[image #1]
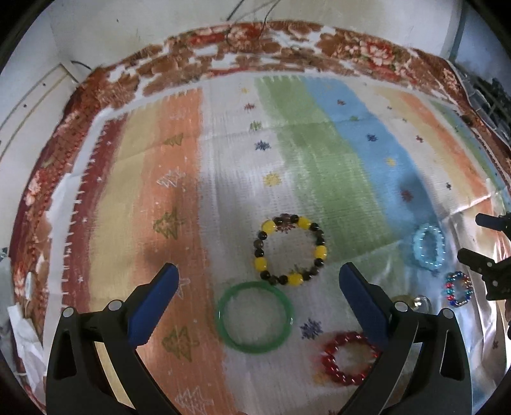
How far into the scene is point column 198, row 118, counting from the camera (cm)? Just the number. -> 31.1
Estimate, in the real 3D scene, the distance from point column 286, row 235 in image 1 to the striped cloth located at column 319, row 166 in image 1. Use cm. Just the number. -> 11.1
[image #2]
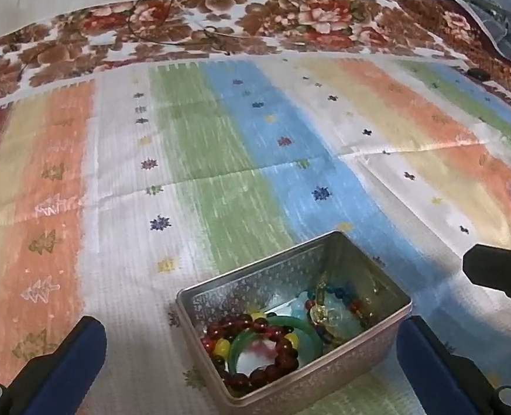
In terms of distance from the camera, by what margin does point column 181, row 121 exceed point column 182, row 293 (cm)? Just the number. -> 30.8
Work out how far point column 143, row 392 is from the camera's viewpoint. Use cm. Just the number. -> 23.6
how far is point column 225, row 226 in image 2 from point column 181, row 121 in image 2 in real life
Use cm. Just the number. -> 24.0
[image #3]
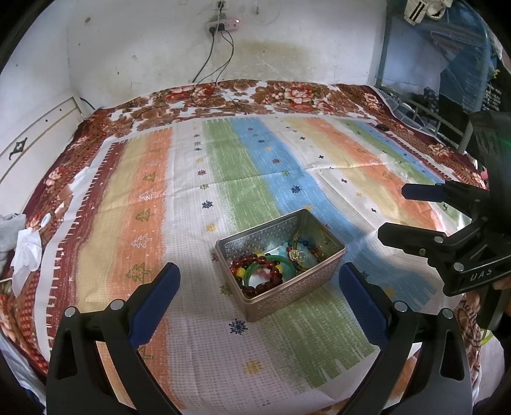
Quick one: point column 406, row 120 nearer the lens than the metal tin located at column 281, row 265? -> No.
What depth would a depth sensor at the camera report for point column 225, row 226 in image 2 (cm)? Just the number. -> 38.4
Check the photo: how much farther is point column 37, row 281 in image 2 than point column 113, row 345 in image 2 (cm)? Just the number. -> 4.1
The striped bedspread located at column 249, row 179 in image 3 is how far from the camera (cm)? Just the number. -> 44.4
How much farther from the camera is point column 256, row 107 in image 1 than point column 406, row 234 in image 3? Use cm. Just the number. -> 21.5
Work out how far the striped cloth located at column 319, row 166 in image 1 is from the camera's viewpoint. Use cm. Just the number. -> 25.3
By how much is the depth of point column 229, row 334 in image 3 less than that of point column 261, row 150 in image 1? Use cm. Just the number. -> 6.3
